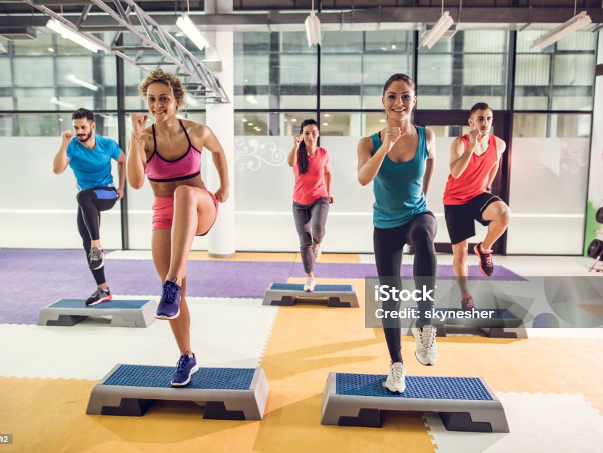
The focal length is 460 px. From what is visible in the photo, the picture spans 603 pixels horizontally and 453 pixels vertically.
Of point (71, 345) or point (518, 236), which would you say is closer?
point (71, 345)

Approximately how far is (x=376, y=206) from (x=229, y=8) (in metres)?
5.60

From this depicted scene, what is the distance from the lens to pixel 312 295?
473cm

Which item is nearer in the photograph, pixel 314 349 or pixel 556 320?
pixel 314 349

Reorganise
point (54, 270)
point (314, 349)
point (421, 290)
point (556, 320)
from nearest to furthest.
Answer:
point (421, 290) → point (314, 349) → point (556, 320) → point (54, 270)

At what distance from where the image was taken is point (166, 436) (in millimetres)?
2324

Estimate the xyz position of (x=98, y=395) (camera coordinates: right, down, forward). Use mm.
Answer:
(-1106, 920, 2522)

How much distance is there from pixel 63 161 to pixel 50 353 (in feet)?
5.43

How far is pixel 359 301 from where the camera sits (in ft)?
16.1

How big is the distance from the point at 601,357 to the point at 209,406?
284 cm

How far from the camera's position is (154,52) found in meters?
7.94

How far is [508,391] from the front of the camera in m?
2.86

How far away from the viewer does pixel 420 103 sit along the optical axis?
24.4 ft

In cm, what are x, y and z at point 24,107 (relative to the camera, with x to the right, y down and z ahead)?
(-462, -197, 771)

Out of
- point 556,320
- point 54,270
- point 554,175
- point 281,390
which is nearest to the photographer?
point 281,390

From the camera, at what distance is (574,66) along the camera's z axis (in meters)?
7.30

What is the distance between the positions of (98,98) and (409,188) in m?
6.77

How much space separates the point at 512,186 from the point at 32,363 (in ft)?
22.9

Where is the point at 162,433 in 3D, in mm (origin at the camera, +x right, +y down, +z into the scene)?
(-705, 1051, 2357)

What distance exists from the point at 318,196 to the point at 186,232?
8.16 ft

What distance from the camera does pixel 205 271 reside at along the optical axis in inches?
247

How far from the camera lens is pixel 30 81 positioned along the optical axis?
7.66 m

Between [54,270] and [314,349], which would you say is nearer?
[314,349]
